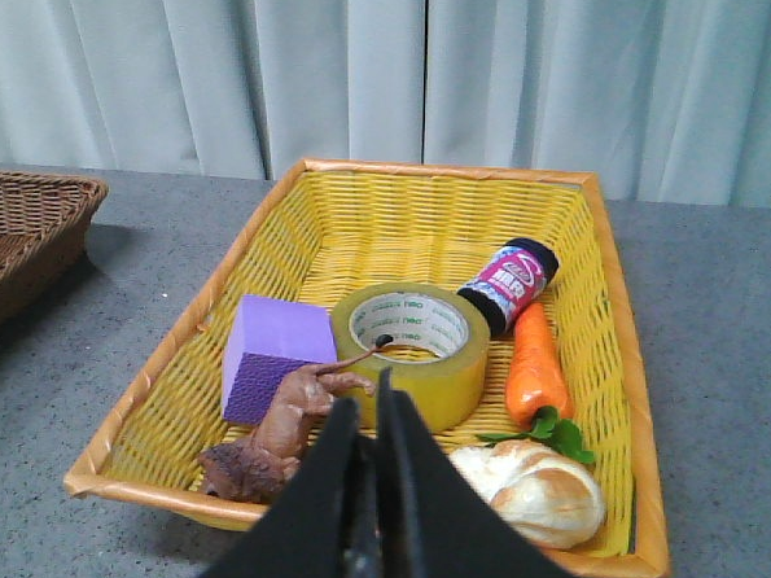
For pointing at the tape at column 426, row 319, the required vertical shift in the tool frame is down.
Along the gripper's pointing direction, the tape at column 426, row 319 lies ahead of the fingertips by 33 cm.
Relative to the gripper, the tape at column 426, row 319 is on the right.
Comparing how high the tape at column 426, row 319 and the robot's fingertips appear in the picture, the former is higher.
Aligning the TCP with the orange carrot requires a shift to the right.
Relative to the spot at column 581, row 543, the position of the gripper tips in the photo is higher.
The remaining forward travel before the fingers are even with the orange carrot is 25 cm.
